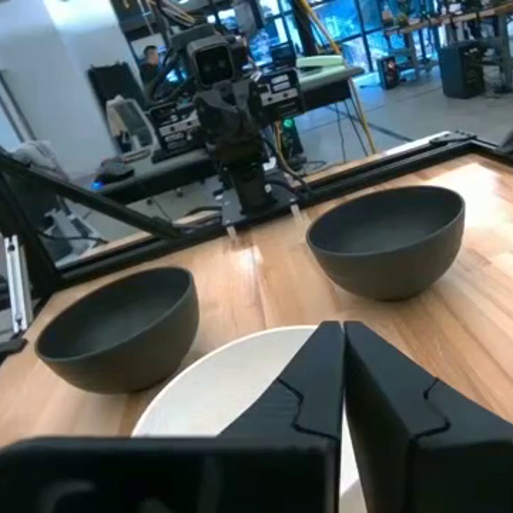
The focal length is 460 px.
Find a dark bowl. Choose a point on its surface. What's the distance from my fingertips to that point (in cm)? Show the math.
Where the fingertips would meet: pixel (349, 339), depth ≈ 10.9 cm
Dark bowl: pixel (99, 337), depth ≈ 47.3 cm
Ahead = object depth − fingertip depth = 47.3 − 10.9 = 36.4 cm
Right of the fingertips ≈ -22.2 cm
Down from the fingertips ≈ 6.0 cm
Distance = √(ahead² + right² + down²) = √(36.4² + (-22.2)² + 6.0²) = 43.1 cm
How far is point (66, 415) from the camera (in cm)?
44.0
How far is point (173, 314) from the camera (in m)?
0.400
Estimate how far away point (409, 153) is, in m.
0.841
